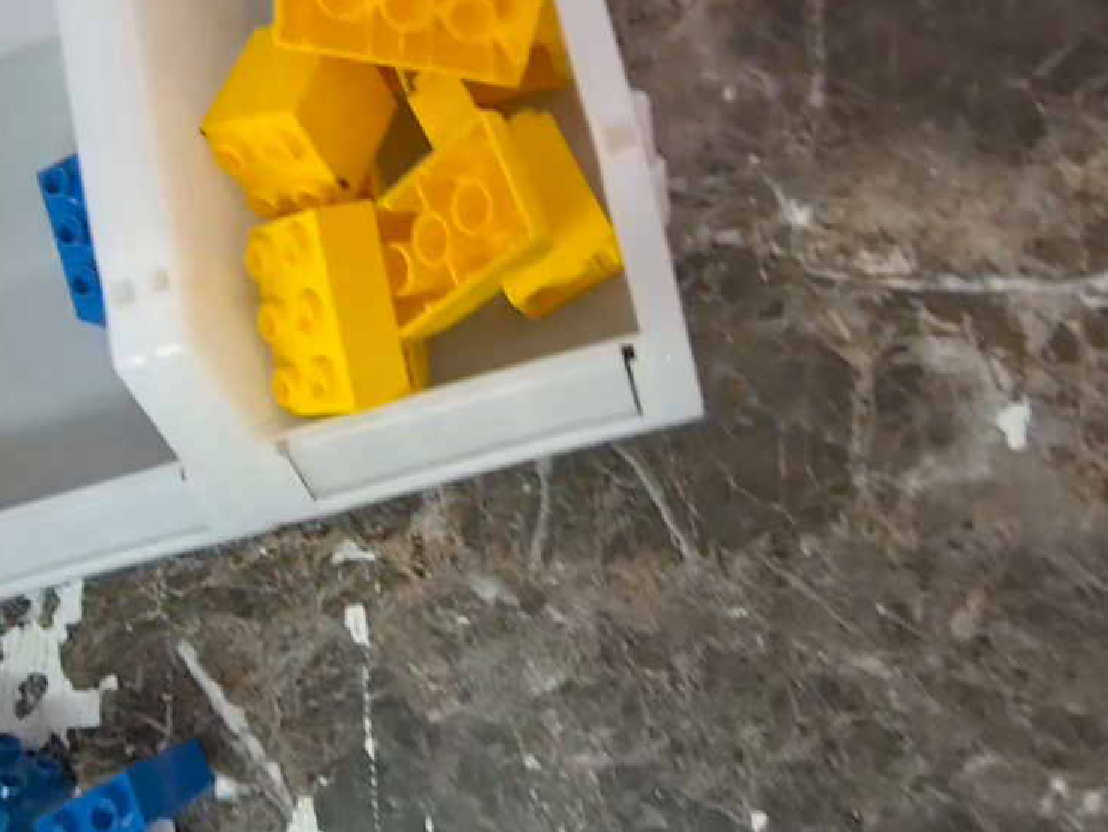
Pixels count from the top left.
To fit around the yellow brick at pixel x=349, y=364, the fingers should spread 3 cm.
